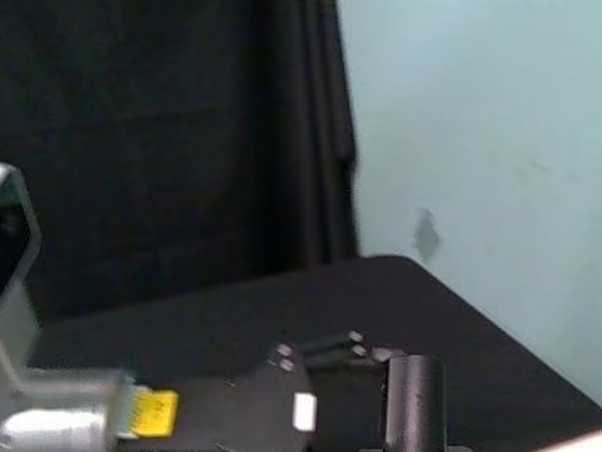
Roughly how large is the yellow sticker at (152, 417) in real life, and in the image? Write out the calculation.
Real span: about 2.3 cm
Opposite edges: (150, 436), (157, 392)
Apparent span = sqrt((157 - 150)^2 + (436 - 392)^2) = 45 px
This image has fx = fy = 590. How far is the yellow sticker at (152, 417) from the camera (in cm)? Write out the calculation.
Distance from the camera = focal length * real span / apparent span = 590 * 2.3 / 45 = 30.2 cm
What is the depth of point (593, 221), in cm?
47.7
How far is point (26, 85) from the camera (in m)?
0.680
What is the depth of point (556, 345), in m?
0.557
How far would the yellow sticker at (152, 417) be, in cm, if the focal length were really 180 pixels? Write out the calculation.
Distance from the camera = focal length * real span / apparent span = 180 * 2.3 / 45 = 9.2 cm
